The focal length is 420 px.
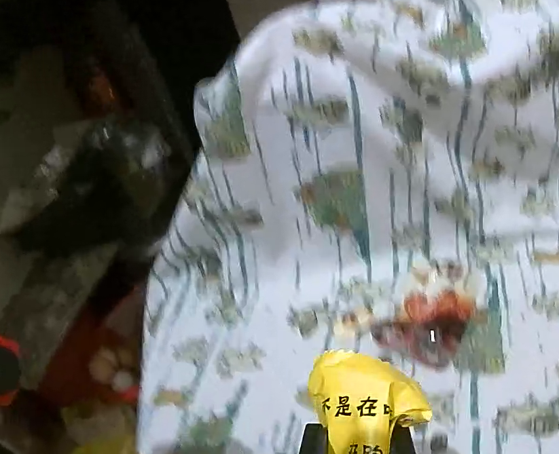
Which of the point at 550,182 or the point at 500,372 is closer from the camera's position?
the point at 500,372

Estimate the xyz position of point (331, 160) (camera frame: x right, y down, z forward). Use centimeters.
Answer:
(4.4, -6.0, 37.1)

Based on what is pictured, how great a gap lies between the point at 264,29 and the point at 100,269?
0.491 m

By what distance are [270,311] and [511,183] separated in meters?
0.286

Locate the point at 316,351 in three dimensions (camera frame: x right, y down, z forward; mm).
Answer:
(33, 113, 369)

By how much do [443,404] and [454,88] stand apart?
25.4cm

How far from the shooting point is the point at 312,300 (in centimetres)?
42.5

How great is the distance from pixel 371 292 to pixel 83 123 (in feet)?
2.336

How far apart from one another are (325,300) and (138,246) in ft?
1.360

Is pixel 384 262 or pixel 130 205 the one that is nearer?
pixel 384 262

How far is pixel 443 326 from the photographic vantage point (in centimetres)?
33.6

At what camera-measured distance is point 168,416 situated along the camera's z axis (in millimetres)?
366

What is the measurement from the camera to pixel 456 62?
1.030 ft

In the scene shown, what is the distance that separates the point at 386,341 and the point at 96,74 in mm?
802

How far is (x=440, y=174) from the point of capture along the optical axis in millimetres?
365

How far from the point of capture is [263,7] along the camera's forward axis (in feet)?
2.524

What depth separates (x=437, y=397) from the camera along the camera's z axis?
28.7cm

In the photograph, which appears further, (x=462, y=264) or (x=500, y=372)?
(x=462, y=264)

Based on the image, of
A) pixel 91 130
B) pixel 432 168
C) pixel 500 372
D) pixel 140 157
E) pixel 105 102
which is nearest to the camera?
pixel 500 372

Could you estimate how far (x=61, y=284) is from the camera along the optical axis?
68.1cm

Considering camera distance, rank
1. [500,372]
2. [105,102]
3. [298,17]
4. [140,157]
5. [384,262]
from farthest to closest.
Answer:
[105,102], [140,157], [384,262], [298,17], [500,372]

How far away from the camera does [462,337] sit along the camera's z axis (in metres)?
0.323

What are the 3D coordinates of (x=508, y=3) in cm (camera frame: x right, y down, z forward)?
(19.7, -23.0, 31.5)
